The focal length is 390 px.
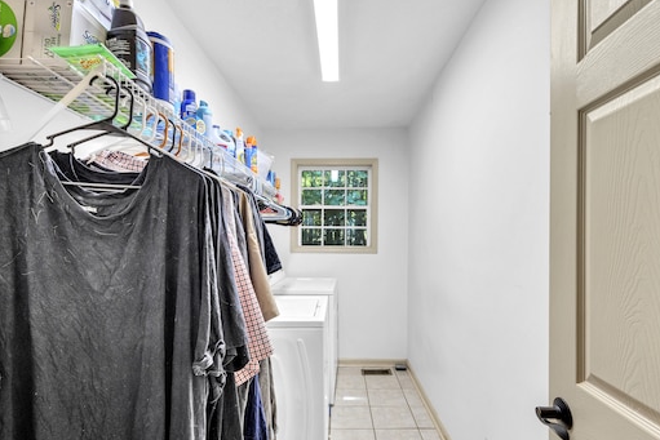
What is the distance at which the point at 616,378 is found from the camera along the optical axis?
0.75 metres

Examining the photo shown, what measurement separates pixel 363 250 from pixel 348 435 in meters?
2.11

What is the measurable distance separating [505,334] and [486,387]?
1.31 ft

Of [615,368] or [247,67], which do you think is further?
[247,67]

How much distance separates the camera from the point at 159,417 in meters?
0.84

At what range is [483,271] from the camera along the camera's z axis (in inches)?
81.4

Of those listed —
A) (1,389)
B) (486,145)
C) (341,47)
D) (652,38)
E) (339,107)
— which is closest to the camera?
(652,38)

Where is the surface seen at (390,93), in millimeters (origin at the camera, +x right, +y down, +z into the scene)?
(521, -1080, 3443)

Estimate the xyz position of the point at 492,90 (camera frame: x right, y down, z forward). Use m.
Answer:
(0.82, -0.64, 2.02)

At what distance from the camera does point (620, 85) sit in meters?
0.76

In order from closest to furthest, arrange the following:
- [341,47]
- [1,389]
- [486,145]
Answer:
1. [1,389]
2. [486,145]
3. [341,47]

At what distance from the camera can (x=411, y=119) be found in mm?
4188

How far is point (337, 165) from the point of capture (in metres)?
4.59

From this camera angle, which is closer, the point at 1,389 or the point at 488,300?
the point at 1,389

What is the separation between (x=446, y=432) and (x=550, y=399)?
1.98 meters

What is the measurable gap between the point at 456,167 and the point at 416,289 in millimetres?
1647

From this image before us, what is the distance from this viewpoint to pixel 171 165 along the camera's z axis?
3.05 feet

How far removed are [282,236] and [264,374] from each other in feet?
10.1

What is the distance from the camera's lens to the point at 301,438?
2.14m

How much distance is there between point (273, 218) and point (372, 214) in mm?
1894

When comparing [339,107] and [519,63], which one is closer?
[519,63]

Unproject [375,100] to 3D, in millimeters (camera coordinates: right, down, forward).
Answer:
(406, -1072, 3599)

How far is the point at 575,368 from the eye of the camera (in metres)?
0.88
